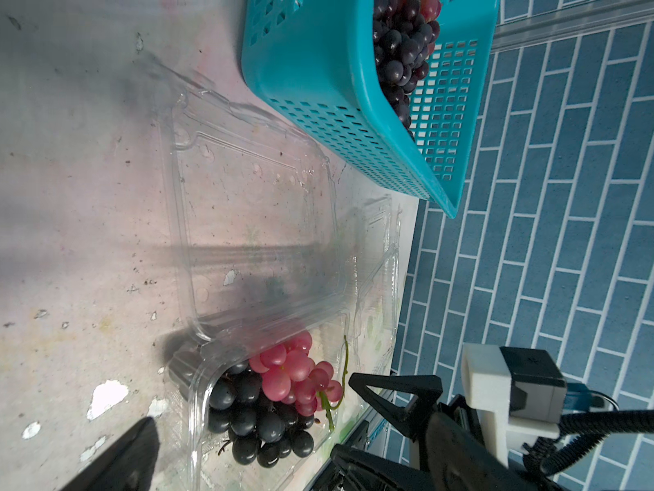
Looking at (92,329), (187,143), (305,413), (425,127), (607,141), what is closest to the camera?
(92,329)

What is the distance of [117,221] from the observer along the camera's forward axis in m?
0.131

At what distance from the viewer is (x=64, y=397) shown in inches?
4.64

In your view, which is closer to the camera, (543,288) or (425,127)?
(425,127)

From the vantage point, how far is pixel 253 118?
0.202m

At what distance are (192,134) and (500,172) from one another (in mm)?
665

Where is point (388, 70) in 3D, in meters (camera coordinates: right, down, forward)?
(0.056, -0.156, 0.283)

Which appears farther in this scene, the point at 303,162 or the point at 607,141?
the point at 607,141

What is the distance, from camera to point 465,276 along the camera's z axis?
0.676m

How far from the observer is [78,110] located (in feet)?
0.372

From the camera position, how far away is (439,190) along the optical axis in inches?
10.55

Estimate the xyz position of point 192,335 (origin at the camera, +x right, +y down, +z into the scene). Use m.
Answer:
(-0.095, 0.059, 0.179)

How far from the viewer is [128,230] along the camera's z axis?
13.6 centimetres

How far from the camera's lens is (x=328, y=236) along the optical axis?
322mm

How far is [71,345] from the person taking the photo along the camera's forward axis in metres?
0.119

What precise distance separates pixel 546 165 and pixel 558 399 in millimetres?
577

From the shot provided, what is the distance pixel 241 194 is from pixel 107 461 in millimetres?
165

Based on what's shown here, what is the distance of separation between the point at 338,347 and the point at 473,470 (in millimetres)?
328

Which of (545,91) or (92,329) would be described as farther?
(545,91)

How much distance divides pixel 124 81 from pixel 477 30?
1.427 ft

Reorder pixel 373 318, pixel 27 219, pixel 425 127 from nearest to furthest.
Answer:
pixel 27 219, pixel 425 127, pixel 373 318

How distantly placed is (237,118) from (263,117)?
0.085ft

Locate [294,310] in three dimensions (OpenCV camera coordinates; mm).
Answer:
(-36, 65, 283)
